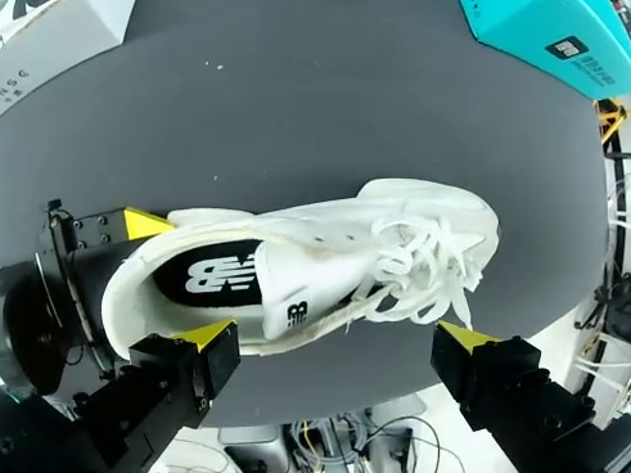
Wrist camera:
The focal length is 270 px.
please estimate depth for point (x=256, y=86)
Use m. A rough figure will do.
0.20 m
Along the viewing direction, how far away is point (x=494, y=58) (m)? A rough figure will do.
0.23 m
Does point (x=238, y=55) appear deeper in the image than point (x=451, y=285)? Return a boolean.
true
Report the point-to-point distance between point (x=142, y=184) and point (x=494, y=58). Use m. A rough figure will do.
0.42 m
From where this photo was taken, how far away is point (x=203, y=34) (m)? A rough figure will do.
0.19 m
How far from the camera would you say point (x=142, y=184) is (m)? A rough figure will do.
0.20 m
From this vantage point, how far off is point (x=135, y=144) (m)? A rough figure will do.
0.19 m
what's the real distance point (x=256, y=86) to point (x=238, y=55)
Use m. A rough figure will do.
0.04 m
